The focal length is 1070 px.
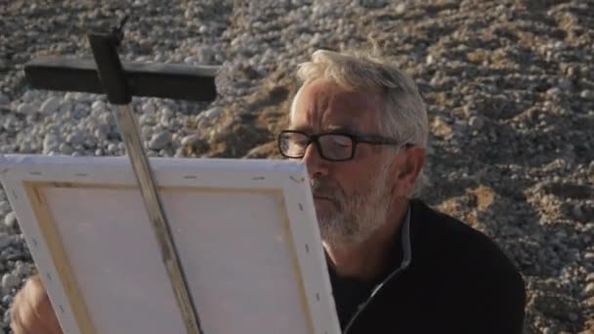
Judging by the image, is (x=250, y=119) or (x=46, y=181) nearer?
(x=46, y=181)

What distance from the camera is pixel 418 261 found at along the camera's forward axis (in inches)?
101

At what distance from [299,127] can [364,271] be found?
403 mm

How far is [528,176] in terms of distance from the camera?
4.86m

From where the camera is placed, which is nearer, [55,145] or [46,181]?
[46,181]

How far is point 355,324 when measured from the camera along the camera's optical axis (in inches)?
98.2

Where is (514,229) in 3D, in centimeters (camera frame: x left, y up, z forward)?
(-92, -27, 451)

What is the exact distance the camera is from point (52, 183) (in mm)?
1642

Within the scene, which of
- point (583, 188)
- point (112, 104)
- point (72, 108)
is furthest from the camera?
point (72, 108)

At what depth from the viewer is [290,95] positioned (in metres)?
5.62

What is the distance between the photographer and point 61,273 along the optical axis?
5.79 ft

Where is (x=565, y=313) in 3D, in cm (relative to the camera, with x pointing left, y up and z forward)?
(-102, -56, 407)

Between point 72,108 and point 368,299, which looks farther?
point 72,108

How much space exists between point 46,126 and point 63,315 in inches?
158

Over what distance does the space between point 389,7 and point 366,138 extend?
4219 mm

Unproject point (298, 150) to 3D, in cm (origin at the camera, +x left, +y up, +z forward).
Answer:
(0, 4, 248)

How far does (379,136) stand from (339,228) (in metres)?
0.24

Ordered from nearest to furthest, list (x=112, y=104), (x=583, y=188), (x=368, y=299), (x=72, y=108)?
(x=112, y=104) < (x=368, y=299) < (x=583, y=188) < (x=72, y=108)

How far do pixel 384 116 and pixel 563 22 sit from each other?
384cm

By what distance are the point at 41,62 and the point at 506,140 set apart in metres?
3.81

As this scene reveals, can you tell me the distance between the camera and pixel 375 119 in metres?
2.52

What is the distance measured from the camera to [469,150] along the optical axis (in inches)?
199

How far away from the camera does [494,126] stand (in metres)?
5.21
